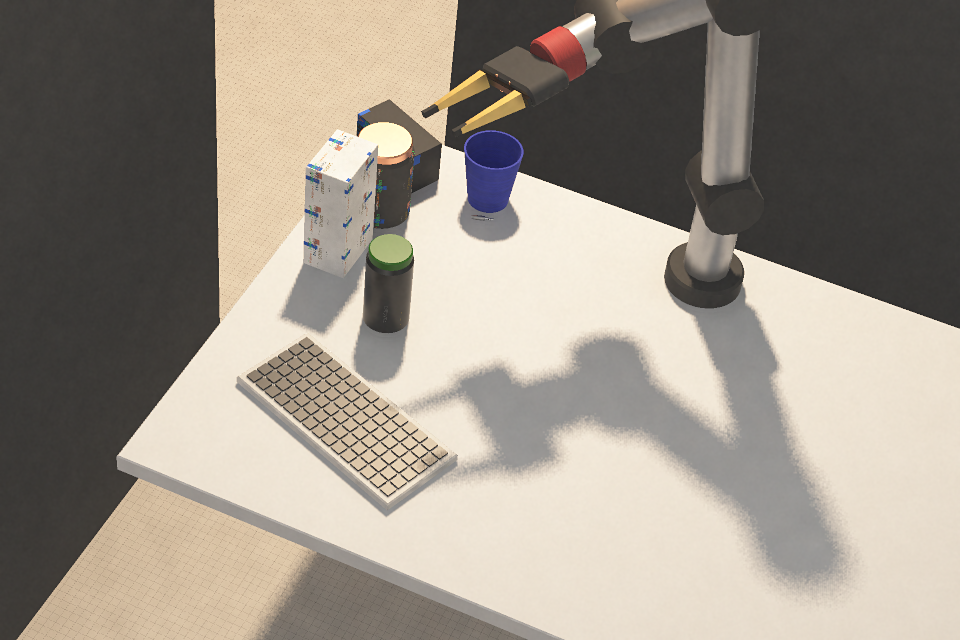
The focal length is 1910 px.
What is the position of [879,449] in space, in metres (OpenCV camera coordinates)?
(0.554, 0.180, 2.654)

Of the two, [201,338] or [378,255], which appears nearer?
[378,255]

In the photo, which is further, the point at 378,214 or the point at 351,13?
the point at 351,13

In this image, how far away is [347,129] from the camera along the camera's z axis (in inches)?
164.73

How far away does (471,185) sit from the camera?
2893 mm

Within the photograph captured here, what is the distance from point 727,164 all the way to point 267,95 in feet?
5.959

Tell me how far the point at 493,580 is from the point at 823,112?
3.567 ft

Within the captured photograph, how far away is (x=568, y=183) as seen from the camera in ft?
11.272

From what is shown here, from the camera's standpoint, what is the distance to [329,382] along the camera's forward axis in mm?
2631

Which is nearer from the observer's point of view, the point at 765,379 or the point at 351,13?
the point at 765,379

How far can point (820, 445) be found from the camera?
2.650m

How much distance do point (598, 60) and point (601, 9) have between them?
0.222 feet

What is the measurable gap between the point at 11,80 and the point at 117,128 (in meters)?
0.356

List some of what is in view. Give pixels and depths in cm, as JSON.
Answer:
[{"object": "keyboard", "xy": [347, 420], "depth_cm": 258.9}, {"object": "cup", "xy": [491, 169], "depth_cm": 284.2}]

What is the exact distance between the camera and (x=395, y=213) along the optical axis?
9.368 ft

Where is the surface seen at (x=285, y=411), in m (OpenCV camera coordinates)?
(-0.263, 0.124, 2.591)

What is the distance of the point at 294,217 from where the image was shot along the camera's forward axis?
3.975m

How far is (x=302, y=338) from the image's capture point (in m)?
2.688
